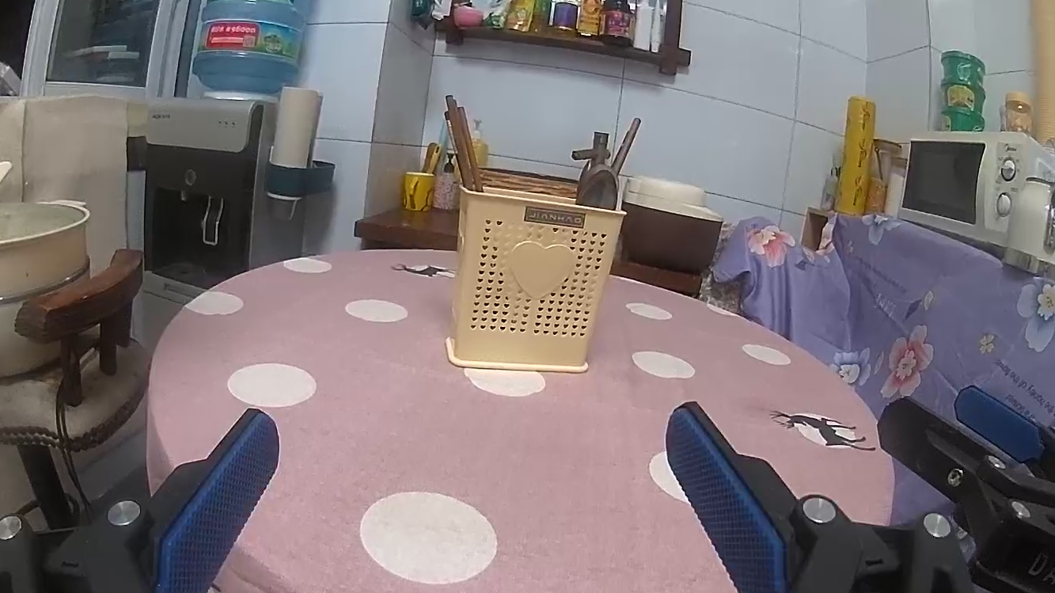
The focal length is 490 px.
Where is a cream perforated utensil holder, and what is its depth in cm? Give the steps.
Location: (535, 287)
Edge pixels: (457, 275), (602, 290)
Apparent size = sqrt((602 - 457)^2 + (290 - 275)^2) = 146 px
Actual size ≈ 13.2 cm
Distance from the camera = focal length * actual size / apparent size = 490 * 13.2 / 146 = 44.3 cm
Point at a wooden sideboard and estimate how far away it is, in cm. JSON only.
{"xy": [413, 231], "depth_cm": 108.5}
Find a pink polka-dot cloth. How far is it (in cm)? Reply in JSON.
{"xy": [472, 438], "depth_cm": 32.2}
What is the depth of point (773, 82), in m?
1.25
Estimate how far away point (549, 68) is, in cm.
138.1
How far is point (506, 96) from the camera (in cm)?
142.3
